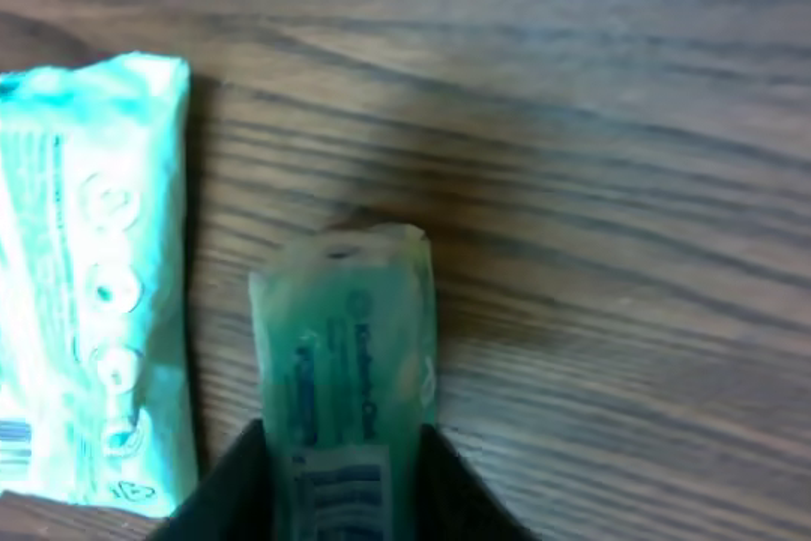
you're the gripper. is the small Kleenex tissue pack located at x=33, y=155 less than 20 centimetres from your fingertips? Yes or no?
Yes.
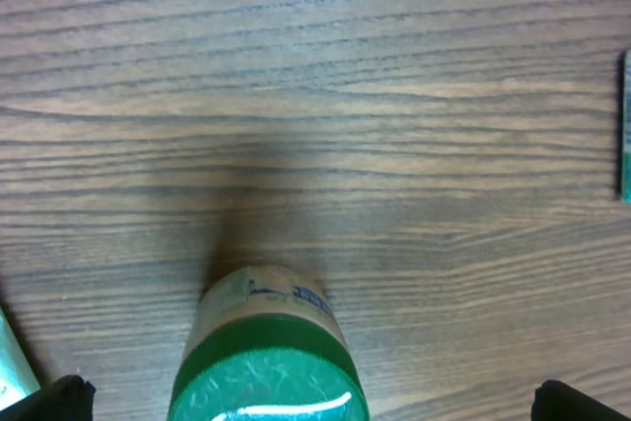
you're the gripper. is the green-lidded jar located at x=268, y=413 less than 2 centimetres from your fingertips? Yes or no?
No.
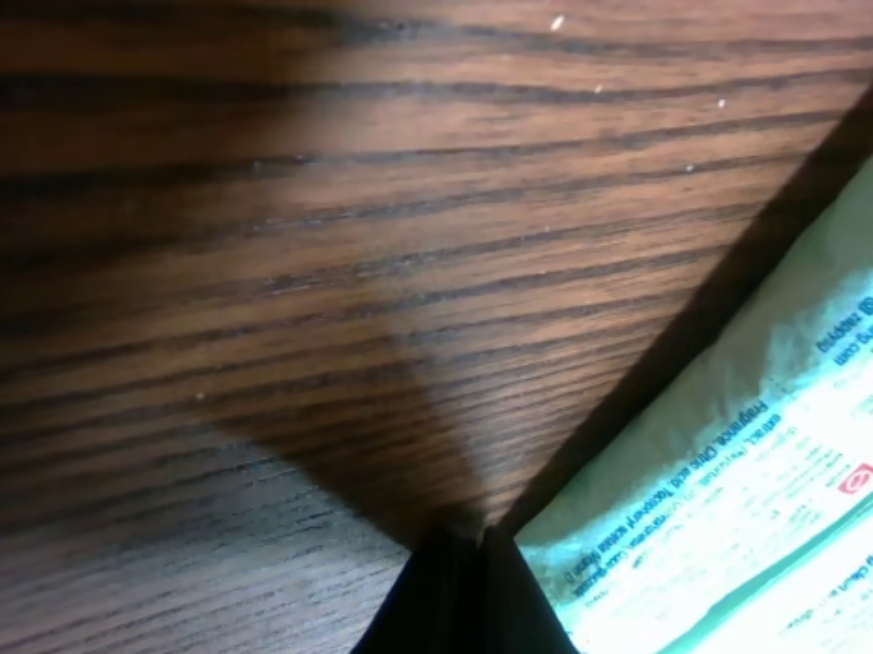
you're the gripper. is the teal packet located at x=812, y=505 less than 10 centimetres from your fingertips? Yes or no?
Yes.
